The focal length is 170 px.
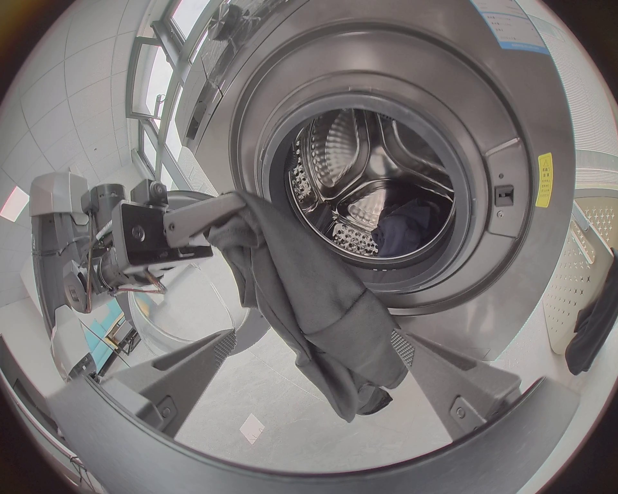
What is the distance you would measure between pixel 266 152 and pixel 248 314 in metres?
0.340

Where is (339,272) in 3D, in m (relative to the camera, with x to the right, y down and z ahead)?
(0.024, 0.021, 0.132)

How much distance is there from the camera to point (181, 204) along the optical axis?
0.262 metres

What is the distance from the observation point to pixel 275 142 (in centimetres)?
20.2

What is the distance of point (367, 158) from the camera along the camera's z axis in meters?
0.398

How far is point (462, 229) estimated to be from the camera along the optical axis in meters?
0.146

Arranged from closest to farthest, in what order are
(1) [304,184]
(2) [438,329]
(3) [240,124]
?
(3) [240,124]
(2) [438,329]
(1) [304,184]

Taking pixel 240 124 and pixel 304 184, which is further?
pixel 304 184

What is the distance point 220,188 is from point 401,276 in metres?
0.422

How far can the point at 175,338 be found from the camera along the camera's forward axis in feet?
1.075

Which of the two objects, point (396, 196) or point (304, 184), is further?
point (304, 184)

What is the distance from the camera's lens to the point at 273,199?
0.295 m

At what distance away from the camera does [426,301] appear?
0.247m

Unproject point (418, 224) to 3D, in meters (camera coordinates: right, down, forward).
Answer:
(0.239, -0.048, 0.323)

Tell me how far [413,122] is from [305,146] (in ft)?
1.383

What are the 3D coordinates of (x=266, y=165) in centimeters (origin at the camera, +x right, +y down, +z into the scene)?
(-6.5, -12.5, 23.6)

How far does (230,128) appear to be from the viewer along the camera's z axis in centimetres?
21.6

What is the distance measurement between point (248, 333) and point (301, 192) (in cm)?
44.7

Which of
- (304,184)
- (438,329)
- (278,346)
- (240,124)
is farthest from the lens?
(278,346)

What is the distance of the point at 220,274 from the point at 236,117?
28.4cm

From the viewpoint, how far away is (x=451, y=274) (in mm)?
188

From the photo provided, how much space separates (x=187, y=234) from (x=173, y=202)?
230mm

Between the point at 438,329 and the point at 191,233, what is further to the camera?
the point at 438,329
